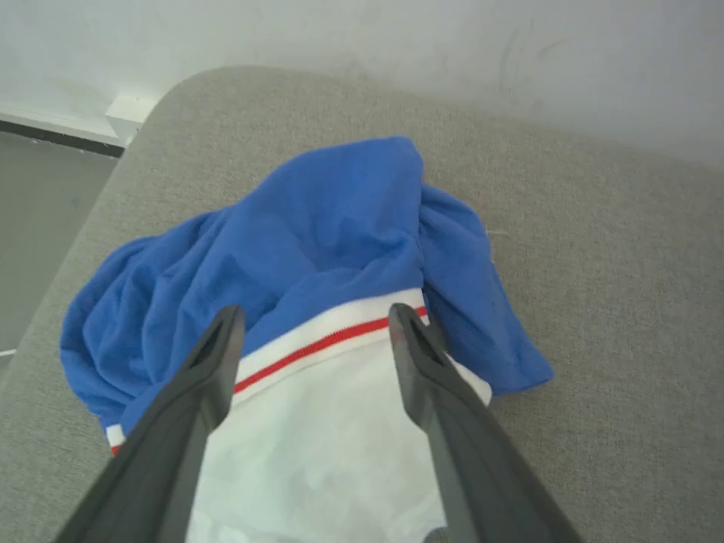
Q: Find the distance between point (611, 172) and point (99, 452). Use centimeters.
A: About 43.5 centimeters.
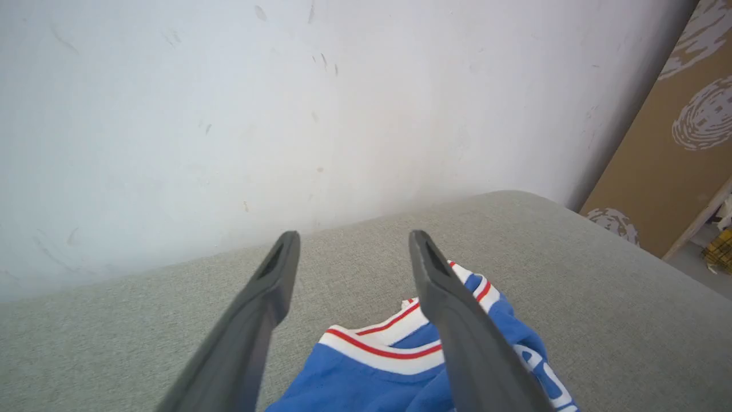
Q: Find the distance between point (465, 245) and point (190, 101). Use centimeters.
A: About 39.4 centimeters.
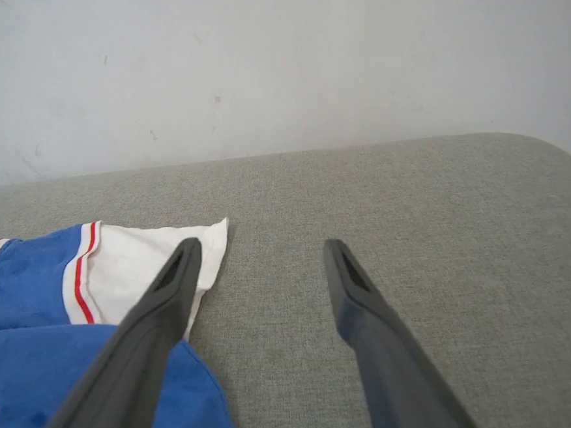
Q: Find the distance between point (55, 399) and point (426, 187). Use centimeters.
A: About 33.1 centimeters.
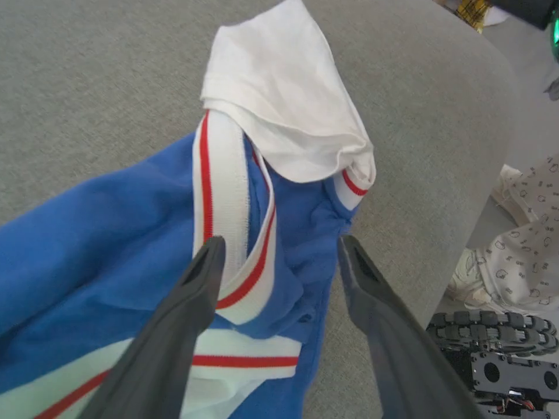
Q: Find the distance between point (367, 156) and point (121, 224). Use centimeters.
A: About 13.2 centimeters.
